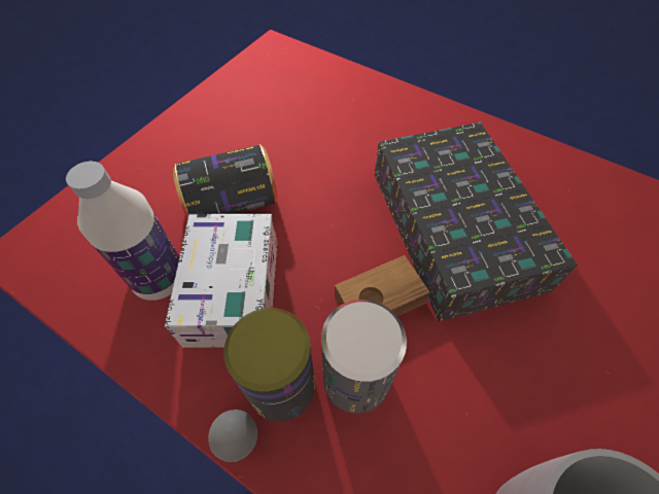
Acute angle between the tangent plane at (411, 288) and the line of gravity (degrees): 90 deg
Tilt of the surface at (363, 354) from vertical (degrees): 90 deg
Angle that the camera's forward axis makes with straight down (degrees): 33 deg
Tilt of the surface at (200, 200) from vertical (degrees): 30 deg
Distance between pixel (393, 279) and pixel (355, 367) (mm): 164 millimeters
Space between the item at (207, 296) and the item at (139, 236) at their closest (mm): 14 millimeters
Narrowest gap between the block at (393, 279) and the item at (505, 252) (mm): 5 millimeters
